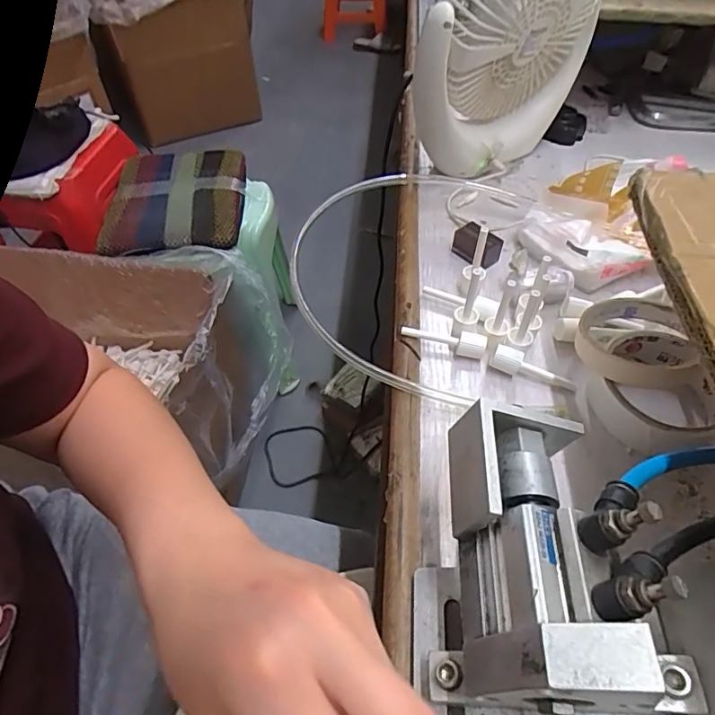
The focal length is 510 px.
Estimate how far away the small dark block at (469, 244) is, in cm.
46.0
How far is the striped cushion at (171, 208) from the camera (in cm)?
96.6
